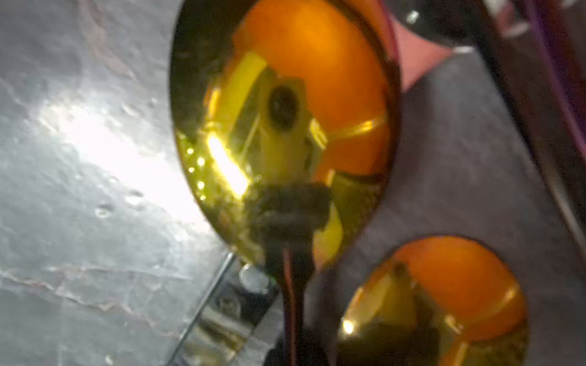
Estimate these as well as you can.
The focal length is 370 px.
Point (487, 214) is how far from the camera?
Answer:
8 centimeters
Of point (59, 260) and point (403, 39), which is a longer way from the camera?
Answer:
Point (59, 260)
Find the depth of point (523, 229).
Answer:
8 centimeters
how far away is point (59, 260) from point (523, 229)
Answer:
11 centimeters
Point (403, 39) from point (341, 336), distance?
Answer:
7 centimeters
Less than 10 centimeters from the camera: is that where point (72, 140) is? Return a boolean.
Answer:
True
